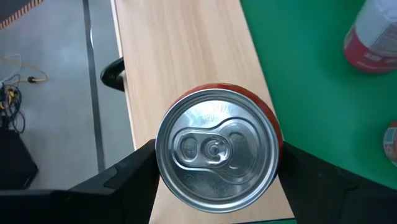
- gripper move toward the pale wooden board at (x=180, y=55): left by 39 millimeters, up by 35 millimeters, forward by 197 millimeters
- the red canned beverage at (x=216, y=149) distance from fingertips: 23 millimeters
